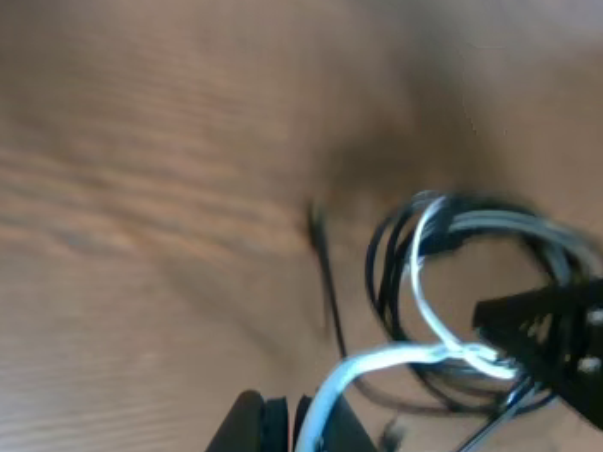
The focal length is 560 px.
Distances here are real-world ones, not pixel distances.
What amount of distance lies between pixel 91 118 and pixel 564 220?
1.629 ft

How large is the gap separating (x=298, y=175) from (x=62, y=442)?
209mm

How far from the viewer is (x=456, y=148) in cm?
48.8

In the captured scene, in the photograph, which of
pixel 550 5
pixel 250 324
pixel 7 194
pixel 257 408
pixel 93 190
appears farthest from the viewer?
pixel 550 5

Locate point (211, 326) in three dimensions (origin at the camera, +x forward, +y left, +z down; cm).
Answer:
(32.2, 5.2, 5.8)

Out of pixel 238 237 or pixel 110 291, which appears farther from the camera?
pixel 238 237

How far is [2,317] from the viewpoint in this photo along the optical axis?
254 millimetres

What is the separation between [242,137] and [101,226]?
10.6 centimetres

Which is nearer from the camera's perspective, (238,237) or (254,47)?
(238,237)

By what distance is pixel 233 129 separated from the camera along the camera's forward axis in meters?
0.344

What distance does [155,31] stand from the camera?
0.318 metres

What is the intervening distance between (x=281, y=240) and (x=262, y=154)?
0.056m

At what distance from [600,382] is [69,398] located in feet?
0.792

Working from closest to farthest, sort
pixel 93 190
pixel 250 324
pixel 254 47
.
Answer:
1. pixel 93 190
2. pixel 250 324
3. pixel 254 47

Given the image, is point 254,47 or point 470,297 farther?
point 470,297

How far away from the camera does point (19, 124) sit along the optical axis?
0.267m

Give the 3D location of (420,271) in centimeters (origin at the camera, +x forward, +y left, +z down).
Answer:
(44.0, -9.3, 3.6)

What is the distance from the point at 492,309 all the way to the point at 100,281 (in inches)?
7.94

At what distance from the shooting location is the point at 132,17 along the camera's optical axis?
0.309 metres

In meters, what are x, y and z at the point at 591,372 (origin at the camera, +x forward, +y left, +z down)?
(0.238, -0.123, 0.062)

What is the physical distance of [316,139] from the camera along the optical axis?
15.22 inches

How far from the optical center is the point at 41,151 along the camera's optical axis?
0.272 m

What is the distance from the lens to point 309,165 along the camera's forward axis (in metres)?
0.380
